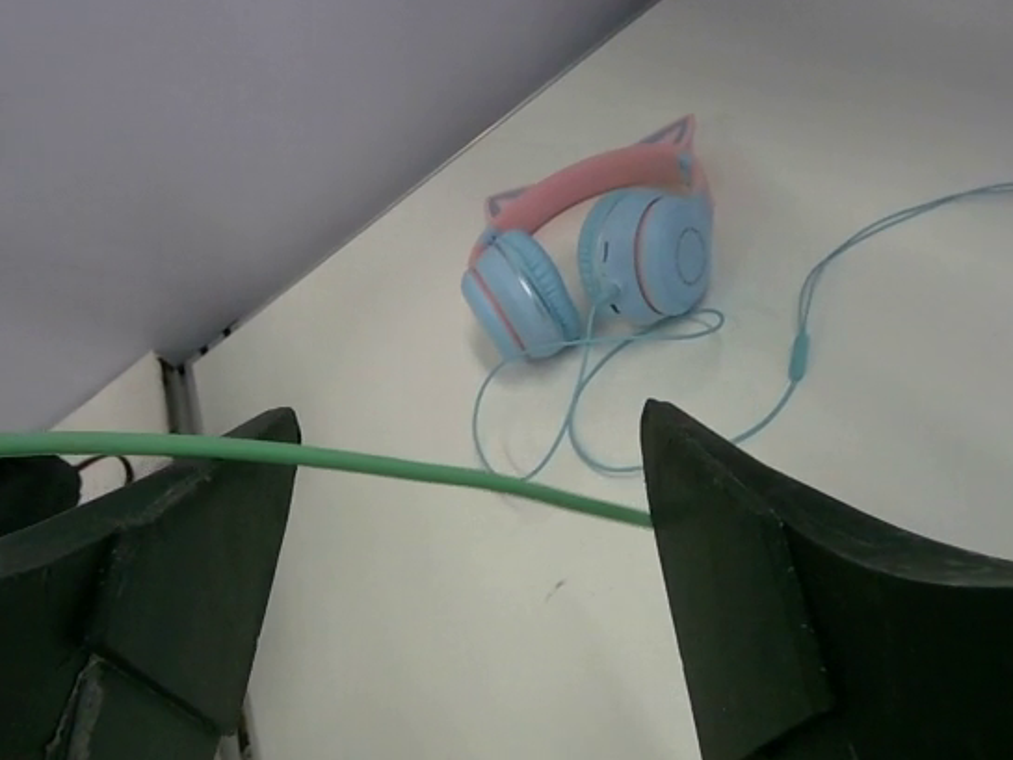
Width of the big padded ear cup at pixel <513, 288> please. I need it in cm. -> 5.6
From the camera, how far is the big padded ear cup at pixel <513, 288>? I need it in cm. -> 42.9
